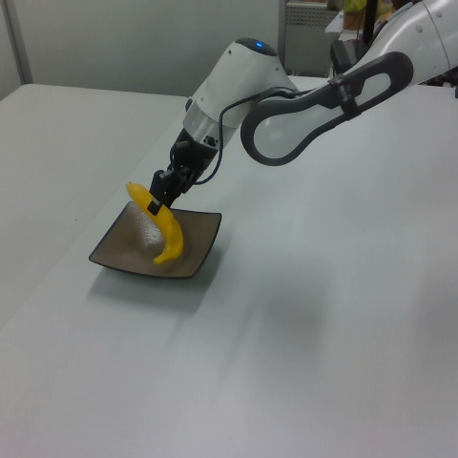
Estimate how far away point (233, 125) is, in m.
0.97
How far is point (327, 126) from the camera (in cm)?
86.3
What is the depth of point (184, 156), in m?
1.01
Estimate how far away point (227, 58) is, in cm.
92.4
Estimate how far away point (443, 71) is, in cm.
86.5
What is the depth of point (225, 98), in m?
0.94
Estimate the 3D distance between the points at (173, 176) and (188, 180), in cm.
5.6
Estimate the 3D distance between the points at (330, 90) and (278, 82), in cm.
11.9
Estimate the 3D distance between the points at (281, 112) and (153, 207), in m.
0.33
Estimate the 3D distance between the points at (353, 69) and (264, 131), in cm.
15.4
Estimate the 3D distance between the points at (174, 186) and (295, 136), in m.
0.27
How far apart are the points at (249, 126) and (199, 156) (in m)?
0.15
